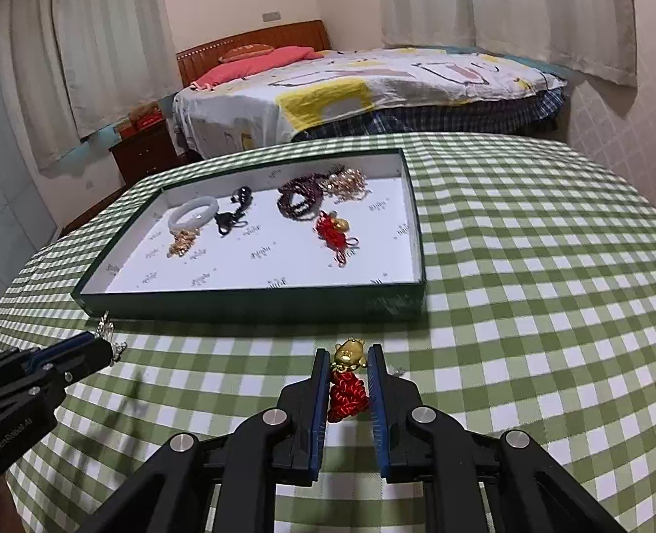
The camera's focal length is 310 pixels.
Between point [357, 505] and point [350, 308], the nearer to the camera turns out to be point [357, 505].
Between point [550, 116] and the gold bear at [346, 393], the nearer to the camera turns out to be the gold bear at [346, 393].
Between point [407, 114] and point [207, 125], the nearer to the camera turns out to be point [407, 114].
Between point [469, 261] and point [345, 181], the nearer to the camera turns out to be point [469, 261].
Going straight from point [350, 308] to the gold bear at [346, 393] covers 3.2 inches.
